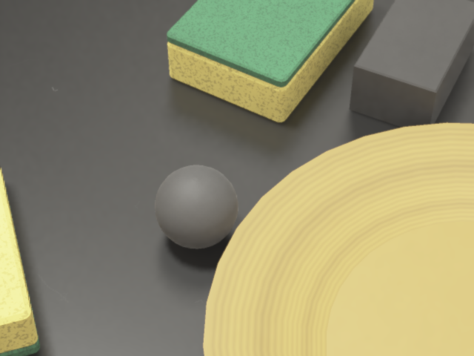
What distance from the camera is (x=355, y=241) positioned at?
0.496m

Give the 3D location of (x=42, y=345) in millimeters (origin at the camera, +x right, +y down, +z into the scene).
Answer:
(-88, 75, 466)

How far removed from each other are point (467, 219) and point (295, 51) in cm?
12.6

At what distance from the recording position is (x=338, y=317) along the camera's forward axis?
1.544 feet

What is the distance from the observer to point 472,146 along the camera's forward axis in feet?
1.722

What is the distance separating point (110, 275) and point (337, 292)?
10.8cm

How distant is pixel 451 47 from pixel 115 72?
0.186m

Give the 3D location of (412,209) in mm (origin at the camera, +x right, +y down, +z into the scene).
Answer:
(86, 15, 508)

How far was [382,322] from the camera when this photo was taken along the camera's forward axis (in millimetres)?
468

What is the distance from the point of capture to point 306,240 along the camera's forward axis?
0.490 meters

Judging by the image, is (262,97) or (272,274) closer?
(272,274)

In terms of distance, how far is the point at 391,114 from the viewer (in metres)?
0.550

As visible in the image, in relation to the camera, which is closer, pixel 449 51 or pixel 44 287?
pixel 44 287

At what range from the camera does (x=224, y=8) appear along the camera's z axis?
1.867 ft

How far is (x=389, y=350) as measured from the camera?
0.459m

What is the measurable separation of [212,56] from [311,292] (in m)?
0.145

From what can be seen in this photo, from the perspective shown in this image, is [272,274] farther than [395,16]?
No

